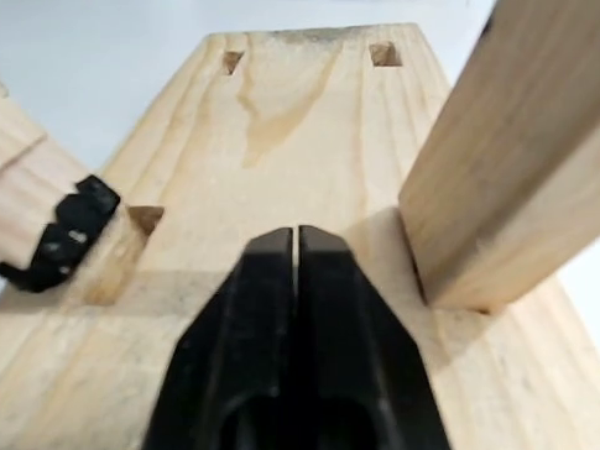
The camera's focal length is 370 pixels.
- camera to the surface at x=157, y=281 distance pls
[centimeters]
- 10.4 centimeters
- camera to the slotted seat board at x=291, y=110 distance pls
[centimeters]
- 17.4 centimeters
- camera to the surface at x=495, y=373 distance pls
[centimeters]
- 8.6 centimeters
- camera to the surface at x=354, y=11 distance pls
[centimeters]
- 33.8 centimeters
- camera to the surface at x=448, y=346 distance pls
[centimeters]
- 9.1 centimeters
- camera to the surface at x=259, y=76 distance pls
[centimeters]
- 20.4 centimeters
